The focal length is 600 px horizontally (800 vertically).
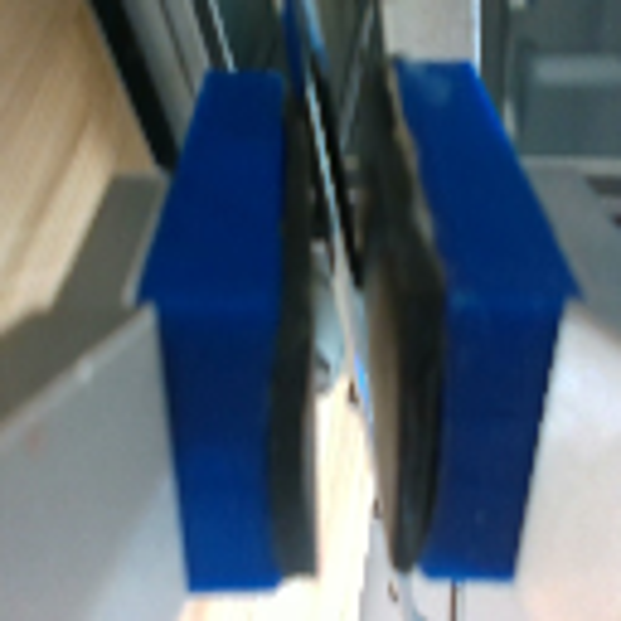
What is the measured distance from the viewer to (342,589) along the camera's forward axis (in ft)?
1.740

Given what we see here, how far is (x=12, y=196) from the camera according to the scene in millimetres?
156

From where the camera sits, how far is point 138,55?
7.08 inches

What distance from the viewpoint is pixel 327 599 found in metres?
0.484

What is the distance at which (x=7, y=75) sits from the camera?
0.499 ft

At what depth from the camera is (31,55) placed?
0.520 ft

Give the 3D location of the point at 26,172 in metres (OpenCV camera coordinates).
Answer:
(-0.075, -0.027, 0.160)

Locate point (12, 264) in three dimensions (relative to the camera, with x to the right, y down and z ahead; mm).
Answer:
(-78, -9, 158)

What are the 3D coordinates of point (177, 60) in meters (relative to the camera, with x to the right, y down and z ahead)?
(-0.042, -0.058, 0.188)

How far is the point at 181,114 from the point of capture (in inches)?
7.63

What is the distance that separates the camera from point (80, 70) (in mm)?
176

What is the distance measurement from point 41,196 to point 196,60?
0.057 m

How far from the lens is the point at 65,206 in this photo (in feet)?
0.570
